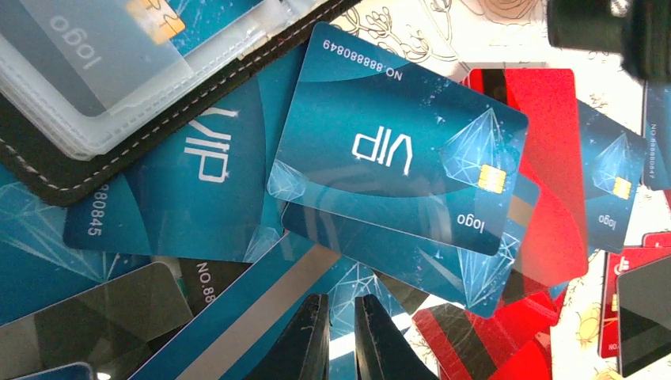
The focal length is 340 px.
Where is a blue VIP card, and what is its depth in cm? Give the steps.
Position in the image: (399, 152)
Opposite edges: (380, 225), (424, 69)
Size in the image = √((424 - 380)² + (225 - 69)²) = 162 px
Actual size ≈ 5.2 cm
Distance from the camera = focal length · actual size / size in the image = 340 · 5.2 / 162 = 10.9 cm
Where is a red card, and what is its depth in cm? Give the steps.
Position in the image: (539, 93)
Opposite edges: (515, 69), (573, 278)
Size in the image = √((573 - 515)² + (278 - 69)²) = 217 px
Actual size ≈ 8.8 cm
Distance from the camera = focal length · actual size / size in the image = 340 · 8.8 / 217 = 13.8 cm
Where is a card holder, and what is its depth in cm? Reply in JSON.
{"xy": [62, 176], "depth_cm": 7.9}
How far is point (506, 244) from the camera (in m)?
0.123
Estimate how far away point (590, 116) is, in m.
0.143
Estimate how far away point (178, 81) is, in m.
0.081
